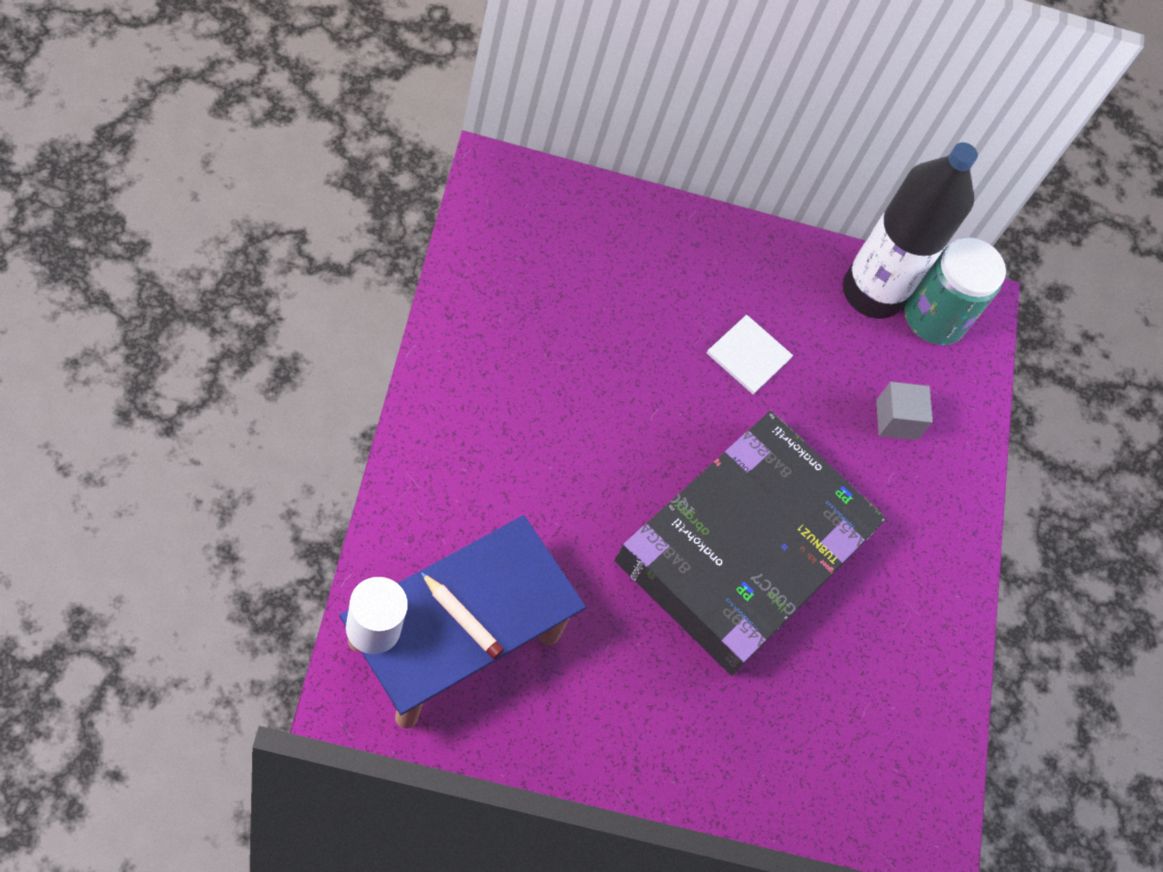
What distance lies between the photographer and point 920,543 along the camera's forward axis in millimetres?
1995

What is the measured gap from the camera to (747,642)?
6.013 feet

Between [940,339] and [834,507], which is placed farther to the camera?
[940,339]

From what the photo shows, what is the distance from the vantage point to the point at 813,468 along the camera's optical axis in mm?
1951

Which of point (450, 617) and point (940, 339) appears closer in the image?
point (450, 617)

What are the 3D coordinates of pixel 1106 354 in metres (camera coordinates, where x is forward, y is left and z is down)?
(3.319, -1.086, -0.169)

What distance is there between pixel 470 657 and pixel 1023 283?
2022 mm

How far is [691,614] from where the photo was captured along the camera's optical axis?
184.4 cm

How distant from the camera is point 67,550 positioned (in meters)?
2.720

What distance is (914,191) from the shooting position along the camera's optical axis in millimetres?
1930

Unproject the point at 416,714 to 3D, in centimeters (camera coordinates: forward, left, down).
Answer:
(172.9, 17.8, 30.0)

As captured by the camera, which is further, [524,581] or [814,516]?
[814,516]

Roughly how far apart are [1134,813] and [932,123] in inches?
54.83

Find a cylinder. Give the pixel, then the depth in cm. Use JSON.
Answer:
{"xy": [376, 615], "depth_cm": 164.6}

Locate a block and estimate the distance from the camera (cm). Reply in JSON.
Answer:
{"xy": [904, 411], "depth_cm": 201.4}

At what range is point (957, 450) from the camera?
2066 mm

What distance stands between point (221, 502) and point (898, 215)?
1.380 meters

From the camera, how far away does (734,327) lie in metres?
2.077

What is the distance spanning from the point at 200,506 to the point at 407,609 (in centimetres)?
117.1
